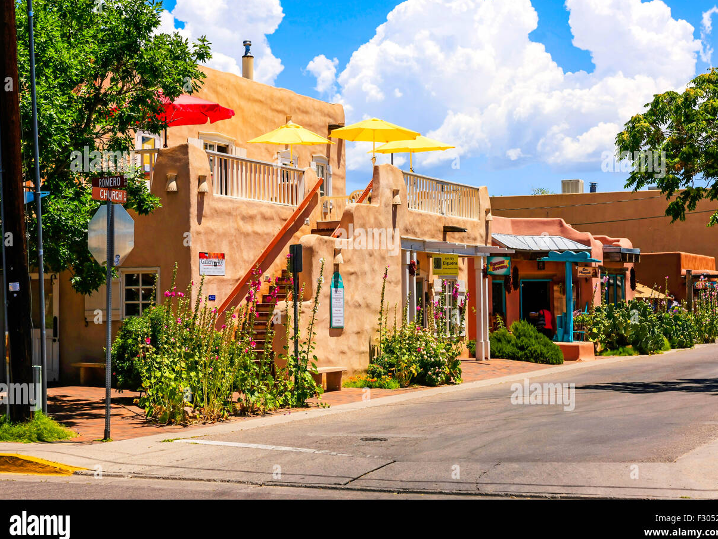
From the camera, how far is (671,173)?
17963 mm

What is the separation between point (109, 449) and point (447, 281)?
49.1 feet

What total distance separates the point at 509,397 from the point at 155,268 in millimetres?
7726

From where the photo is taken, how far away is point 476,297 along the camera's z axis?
2488cm

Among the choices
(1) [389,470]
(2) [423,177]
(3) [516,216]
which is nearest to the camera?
(1) [389,470]

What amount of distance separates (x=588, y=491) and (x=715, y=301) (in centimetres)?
3351

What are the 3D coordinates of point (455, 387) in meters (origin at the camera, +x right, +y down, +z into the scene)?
(2.15, 2.62, 18.63)

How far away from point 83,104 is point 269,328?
5.63 meters

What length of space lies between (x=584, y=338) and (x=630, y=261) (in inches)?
326

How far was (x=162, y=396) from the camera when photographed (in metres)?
13.4

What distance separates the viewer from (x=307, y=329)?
56.7 ft

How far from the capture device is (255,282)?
17694 millimetres

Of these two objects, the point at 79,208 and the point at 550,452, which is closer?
the point at 550,452

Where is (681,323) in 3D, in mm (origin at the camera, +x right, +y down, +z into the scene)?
(12588, 2102, 32541)

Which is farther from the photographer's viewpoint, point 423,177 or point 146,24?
point 423,177

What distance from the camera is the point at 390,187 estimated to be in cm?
2065

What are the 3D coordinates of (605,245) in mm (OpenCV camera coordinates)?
(10443, -1022, 35368)

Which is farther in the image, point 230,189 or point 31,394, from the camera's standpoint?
point 230,189

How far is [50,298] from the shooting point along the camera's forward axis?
18646 millimetres

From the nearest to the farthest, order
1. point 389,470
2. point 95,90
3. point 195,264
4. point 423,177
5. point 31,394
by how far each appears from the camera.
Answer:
point 389,470 < point 31,394 < point 95,90 < point 195,264 < point 423,177

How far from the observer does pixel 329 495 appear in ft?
26.7
